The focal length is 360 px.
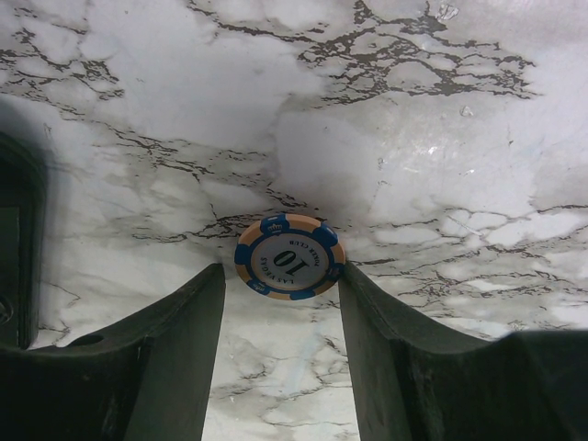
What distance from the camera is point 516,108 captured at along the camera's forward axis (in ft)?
0.357

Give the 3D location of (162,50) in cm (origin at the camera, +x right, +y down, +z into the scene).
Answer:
(-3.8, -4.8, 10.0)

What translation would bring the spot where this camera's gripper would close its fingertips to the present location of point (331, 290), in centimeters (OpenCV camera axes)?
(2.1, 1.0, 0.9)

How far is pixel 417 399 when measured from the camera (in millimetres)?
56

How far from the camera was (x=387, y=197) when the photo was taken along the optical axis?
5.07 inches

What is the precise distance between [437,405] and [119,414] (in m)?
0.052

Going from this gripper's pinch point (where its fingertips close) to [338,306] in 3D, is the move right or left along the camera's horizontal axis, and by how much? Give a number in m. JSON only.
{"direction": "right", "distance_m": 0.025}

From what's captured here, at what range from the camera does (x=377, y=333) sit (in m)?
0.077

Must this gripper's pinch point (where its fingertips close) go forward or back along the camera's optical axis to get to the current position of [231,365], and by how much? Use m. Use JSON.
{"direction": "forward", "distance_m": 0.046}

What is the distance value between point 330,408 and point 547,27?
0.708ft

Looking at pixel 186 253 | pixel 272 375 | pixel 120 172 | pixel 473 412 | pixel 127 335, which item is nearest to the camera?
pixel 473 412

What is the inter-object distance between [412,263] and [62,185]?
0.136 meters

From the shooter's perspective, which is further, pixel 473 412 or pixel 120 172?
pixel 120 172

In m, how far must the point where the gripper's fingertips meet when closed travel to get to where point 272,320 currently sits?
0.035

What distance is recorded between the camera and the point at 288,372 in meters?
0.199

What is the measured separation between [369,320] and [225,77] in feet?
0.256

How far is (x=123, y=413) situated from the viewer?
0.061 meters

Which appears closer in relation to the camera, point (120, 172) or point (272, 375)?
point (120, 172)

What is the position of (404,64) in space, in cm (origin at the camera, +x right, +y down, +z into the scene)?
(3.1, -4.5, 10.2)

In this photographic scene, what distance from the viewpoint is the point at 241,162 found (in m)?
0.121

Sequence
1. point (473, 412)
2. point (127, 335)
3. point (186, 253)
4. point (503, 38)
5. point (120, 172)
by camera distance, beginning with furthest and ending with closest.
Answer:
point (186, 253) > point (120, 172) > point (503, 38) > point (127, 335) > point (473, 412)

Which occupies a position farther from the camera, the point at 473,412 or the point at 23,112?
the point at 23,112

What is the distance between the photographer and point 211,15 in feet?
0.311

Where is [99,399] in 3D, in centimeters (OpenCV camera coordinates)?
(-3.0, 2.7, 5.4)

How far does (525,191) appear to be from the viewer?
0.127 metres

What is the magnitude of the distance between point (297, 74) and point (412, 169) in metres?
0.050

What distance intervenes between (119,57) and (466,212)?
125mm
